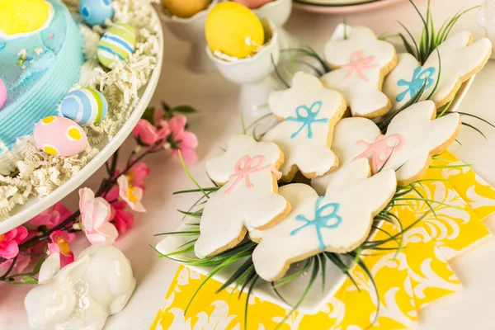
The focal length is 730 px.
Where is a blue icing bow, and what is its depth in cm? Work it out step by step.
Position in the image: (320, 220)
Edges: (290, 235), (339, 205)
Apparent span = √((339 - 290)² + (235 - 205)²) = 57 px
True span ≈ 4.6 cm
Depth = focal length × true span / apparent span = 730 × 4.6 / 57 = 58.9 cm
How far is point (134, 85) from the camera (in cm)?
70.4
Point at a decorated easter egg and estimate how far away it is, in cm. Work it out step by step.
Position in the image: (59, 136)
Edges: (35, 129), (87, 144)
Apparent span = √((87 - 35)² + (144 - 129)²) = 54 px
True span ≈ 4.7 cm
Depth = focal length × true span / apparent span = 730 × 4.7 / 54 = 63.5 cm
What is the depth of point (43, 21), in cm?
69.7
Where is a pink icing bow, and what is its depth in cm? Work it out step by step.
Position in the image: (248, 170)
Edges: (228, 179), (272, 164)
Apparent span = √((272 - 228)² + (179 - 164)²) = 46 px
True span ≈ 4.1 cm
Depth = focal length × true span / apparent span = 730 × 4.1 / 46 = 65.1 cm
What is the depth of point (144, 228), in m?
0.743
